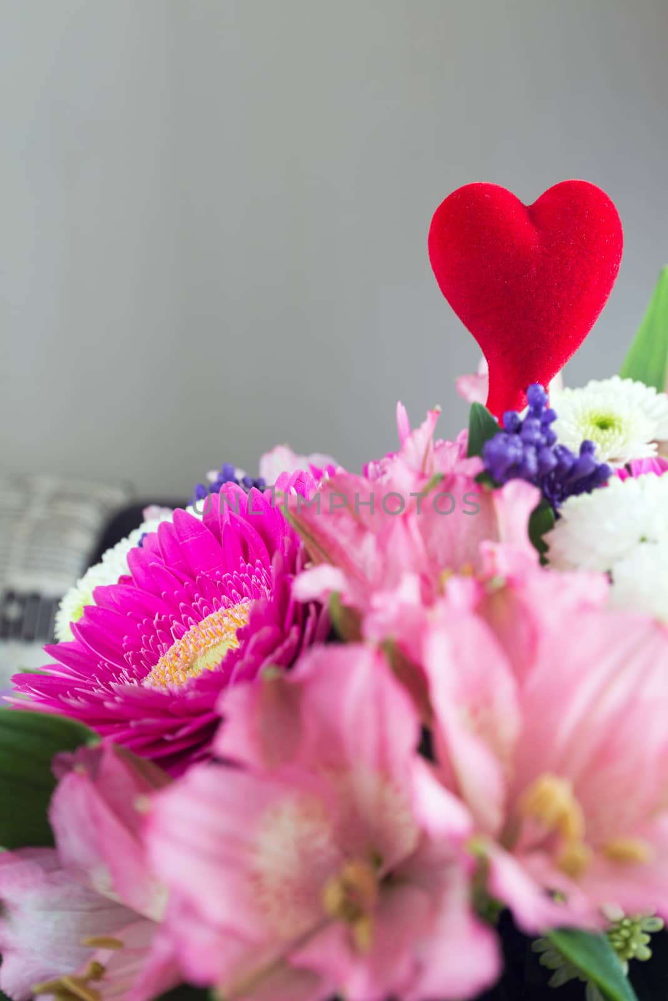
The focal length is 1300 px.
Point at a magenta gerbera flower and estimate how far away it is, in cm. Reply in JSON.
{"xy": [181, 630], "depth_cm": 33.3}
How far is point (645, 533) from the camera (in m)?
0.29
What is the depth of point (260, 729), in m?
0.25
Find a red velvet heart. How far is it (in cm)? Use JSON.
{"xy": [525, 275], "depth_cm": 36.3}
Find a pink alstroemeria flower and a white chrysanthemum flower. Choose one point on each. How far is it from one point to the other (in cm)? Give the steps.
Pink alstroemeria flower: pixel (411, 523), depth ≈ 27.9 cm
White chrysanthemum flower: pixel (102, 575), depth ≈ 41.4 cm
Difference in the image plane ≈ 9.2 cm
Depth difference = 41.4 − 27.9 = 13.5 cm
Distance = √(difference in the image plane² + depth difference²) = √(9.2² + 13.5²) = 16.3 cm
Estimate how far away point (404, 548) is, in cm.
27.7
